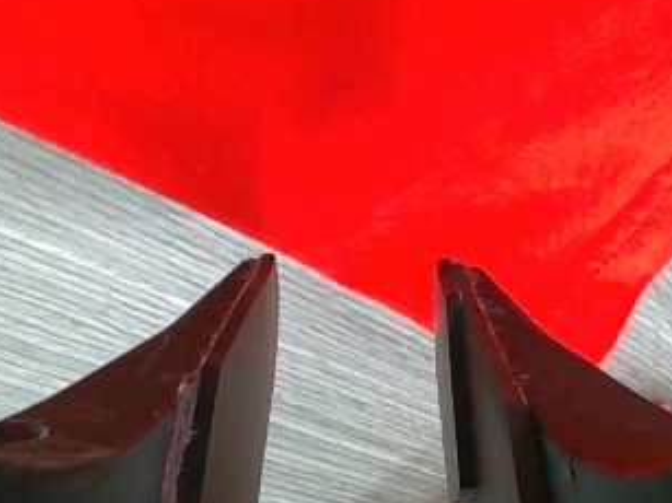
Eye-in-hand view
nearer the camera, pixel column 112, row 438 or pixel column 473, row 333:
pixel column 112, row 438
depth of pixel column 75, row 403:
86 mm
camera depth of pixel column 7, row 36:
127 mm
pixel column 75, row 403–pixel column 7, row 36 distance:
66 mm
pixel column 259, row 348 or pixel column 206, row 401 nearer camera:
pixel column 206, row 401
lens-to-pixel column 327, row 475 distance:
245 mm
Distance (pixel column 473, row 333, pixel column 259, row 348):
32 mm
